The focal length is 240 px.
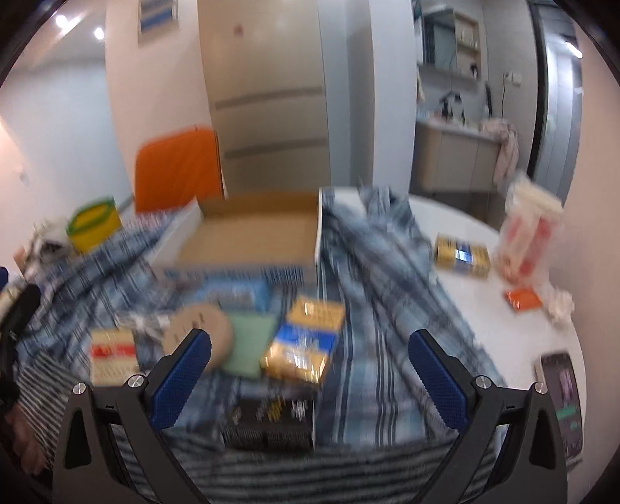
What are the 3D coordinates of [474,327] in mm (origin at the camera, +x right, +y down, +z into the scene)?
(192, 77, 222)

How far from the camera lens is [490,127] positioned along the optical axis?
1043 millimetres

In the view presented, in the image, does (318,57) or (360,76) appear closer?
(318,57)

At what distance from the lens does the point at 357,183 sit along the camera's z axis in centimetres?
150.9

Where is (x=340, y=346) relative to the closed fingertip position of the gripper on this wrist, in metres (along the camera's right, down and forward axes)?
(0.029, 0.047, 0.094)

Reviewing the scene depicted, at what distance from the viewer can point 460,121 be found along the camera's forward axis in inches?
51.43

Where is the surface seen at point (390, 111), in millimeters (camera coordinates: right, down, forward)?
(407, -751, 974)

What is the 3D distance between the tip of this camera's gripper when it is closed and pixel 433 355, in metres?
0.069

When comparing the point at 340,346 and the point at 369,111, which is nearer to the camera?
the point at 340,346

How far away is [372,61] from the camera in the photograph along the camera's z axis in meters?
0.819

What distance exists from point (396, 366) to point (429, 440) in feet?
0.260

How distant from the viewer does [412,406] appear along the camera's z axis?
16.0cm

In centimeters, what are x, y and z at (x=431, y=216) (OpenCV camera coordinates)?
(23.4, -8.6, 40.9)

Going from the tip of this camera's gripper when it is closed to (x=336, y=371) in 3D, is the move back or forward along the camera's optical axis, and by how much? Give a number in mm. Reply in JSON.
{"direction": "forward", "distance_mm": 72}

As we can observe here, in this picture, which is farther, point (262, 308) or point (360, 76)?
point (360, 76)

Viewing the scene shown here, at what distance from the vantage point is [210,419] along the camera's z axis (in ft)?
0.537

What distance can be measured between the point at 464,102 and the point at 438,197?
865 millimetres

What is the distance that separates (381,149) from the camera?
1.106 m

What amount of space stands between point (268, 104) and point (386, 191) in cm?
75.3

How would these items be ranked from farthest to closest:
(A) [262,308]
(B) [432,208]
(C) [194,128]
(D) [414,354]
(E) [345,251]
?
(C) [194,128], (B) [432,208], (E) [345,251], (A) [262,308], (D) [414,354]

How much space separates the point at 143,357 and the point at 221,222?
27.9cm

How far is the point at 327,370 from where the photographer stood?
189mm

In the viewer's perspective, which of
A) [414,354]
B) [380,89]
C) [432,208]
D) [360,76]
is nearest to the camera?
[414,354]

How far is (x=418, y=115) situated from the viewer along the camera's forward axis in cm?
121.3

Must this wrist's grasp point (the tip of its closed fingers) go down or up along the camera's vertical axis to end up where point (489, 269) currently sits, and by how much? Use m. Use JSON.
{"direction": "up", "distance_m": 0.026}

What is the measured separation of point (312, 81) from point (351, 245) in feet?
2.959

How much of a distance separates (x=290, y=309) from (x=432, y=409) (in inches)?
7.13
